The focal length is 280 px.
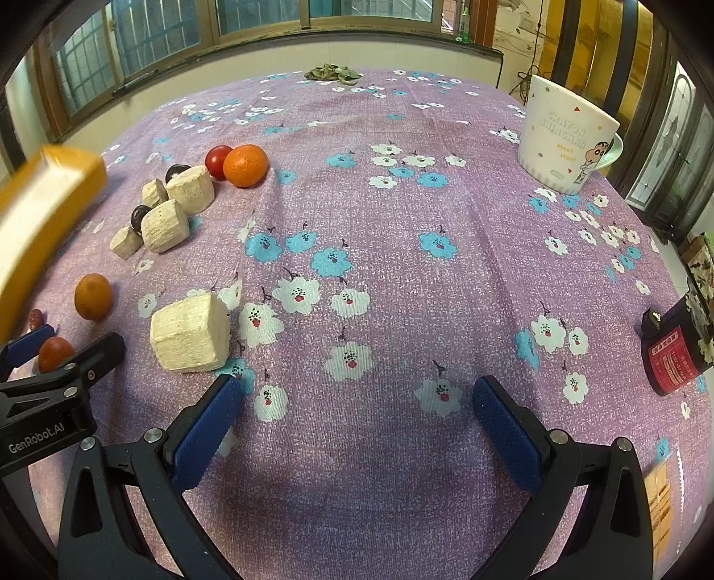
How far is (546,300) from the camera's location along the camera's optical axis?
0.13 meters

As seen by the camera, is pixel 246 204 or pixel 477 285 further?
pixel 246 204

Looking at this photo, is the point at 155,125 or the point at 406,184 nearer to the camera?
the point at 406,184

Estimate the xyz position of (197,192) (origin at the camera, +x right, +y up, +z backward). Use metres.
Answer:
(-0.115, 0.077, -0.166)

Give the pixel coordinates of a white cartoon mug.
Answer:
(567, 138)

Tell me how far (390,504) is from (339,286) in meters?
0.10

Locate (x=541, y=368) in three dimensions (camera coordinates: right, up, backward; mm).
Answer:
(94, -35, -111)

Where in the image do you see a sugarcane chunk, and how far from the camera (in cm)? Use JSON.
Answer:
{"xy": [190, 333], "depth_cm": 9.5}

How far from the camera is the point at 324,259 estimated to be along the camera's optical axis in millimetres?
149

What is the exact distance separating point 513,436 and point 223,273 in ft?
0.52

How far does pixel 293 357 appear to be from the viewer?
0.385 feet

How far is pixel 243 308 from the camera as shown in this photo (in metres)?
0.13

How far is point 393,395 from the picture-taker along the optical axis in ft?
0.35

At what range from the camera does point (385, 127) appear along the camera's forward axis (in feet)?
0.82

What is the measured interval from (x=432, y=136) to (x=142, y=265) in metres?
0.29

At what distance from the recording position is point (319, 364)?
11.6 cm

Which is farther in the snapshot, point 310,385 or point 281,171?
point 281,171

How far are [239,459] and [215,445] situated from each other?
0.064 feet

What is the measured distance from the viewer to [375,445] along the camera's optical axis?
9.6 centimetres
